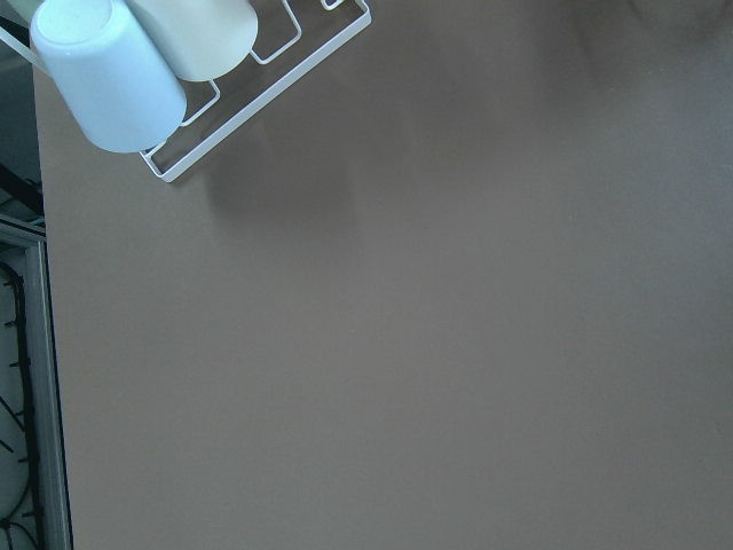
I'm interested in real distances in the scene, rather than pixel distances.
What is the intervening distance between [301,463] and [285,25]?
361 mm

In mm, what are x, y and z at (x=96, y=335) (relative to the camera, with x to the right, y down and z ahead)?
(-225, 48, 444)

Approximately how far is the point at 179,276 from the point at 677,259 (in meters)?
0.382

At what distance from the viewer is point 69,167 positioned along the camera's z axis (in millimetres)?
474

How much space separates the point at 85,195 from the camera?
46.7 cm

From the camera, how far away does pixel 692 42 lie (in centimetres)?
40.4

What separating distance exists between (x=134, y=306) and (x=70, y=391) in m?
0.087

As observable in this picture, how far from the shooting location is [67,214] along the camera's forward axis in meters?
0.467

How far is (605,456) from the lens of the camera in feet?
1.209

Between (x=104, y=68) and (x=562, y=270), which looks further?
(x=562, y=270)

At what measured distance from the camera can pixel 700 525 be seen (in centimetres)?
35.2

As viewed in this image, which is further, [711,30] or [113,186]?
[113,186]

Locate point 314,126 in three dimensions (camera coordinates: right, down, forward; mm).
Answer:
(-44, -126, 443)

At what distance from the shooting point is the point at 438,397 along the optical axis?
0.393 metres

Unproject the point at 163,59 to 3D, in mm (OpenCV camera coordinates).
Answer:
(-134, -144, 350)

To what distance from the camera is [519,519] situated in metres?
0.371

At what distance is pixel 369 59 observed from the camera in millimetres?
444

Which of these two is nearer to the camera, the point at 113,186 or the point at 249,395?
the point at 249,395

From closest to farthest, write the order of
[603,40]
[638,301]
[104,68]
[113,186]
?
[104,68], [638,301], [603,40], [113,186]

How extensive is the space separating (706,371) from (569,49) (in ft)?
0.855

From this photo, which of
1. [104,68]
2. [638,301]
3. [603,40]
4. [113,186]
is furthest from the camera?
[113,186]

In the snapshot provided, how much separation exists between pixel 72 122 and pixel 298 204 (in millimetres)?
230

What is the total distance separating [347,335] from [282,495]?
0.129m
